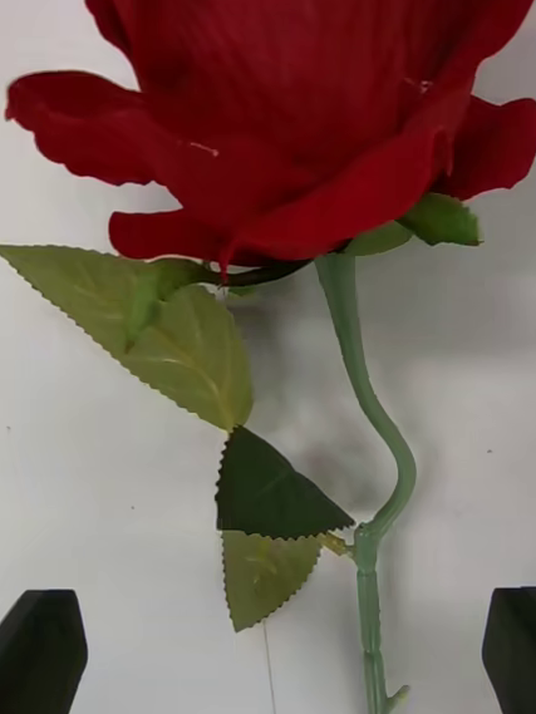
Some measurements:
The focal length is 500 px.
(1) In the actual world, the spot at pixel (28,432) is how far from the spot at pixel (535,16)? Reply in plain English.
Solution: Best guess: 19.2cm.
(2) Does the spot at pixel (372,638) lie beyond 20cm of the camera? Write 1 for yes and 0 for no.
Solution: 0
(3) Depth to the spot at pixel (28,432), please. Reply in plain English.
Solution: Roughly 18.1cm.
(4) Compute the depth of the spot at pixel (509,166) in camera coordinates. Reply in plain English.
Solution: 8.6cm.
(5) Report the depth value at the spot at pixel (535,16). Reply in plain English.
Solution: Roughly 10.4cm from the viewpoint.
